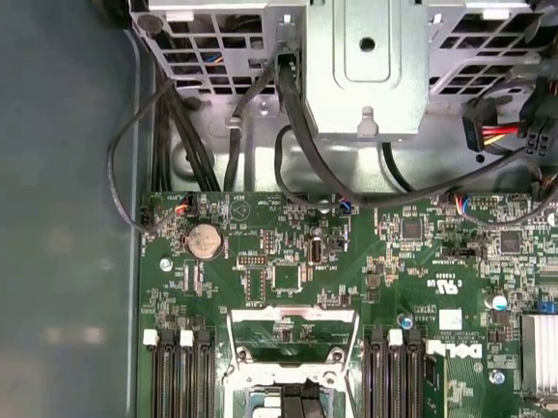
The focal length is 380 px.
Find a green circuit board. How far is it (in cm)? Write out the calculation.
Location: (246, 253)
Edges: (139, 324), (520, 328)
Size in pixels = sqrt((520 - 139)^2 + (328 - 324)^2) = 381 px
Real size: about 22.5 cm
Distance = focal length * real size / size in pixels = 380 * 22.5 / 381 = 22.4 cm
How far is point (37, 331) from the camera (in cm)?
13.9
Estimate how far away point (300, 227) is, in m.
0.228
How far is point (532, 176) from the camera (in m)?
0.225
